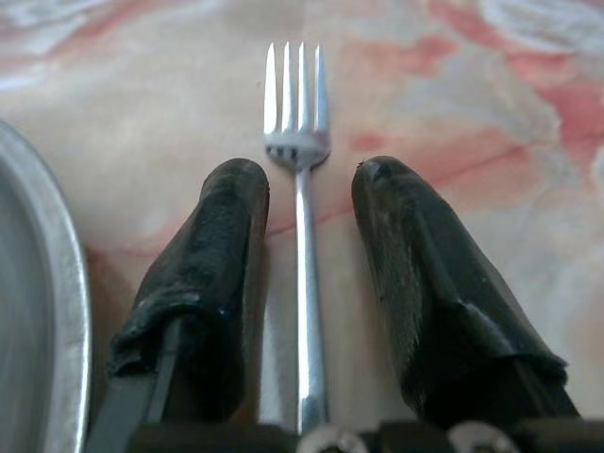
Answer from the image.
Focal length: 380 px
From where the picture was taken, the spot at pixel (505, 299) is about 6.1 centimeters away.
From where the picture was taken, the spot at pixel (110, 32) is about 17.7 centimeters away.
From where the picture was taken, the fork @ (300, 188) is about 12.0 centimeters away.
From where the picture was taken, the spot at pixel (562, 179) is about 13.5 centimeters away.
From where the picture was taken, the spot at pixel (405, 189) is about 8.6 centimeters away.
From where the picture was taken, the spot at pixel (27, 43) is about 16.8 centimeters away.
